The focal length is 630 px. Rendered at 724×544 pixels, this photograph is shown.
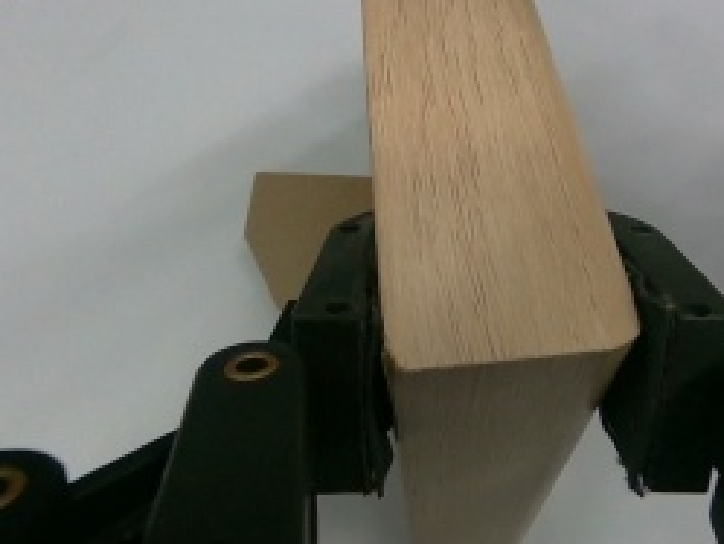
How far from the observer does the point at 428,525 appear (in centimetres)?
11.8

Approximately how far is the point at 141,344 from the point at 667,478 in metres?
0.171

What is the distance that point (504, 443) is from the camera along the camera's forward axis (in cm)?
8.4

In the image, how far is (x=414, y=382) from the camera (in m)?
0.068

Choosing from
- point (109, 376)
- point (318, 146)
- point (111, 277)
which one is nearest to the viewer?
point (109, 376)

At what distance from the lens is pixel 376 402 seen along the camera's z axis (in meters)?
0.080

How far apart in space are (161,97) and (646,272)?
0.795 feet

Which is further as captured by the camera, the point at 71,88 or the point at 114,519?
the point at 71,88

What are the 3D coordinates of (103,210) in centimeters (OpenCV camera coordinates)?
(-9.4, -2.3, 24.2)

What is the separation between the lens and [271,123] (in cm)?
26.0

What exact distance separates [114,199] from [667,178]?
20.7cm

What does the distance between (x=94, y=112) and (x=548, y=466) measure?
0.246 metres

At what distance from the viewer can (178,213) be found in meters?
0.238

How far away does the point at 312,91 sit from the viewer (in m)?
0.269

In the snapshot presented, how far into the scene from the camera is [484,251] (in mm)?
68

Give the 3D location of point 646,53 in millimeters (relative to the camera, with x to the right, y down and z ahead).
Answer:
(127, -97, 265)

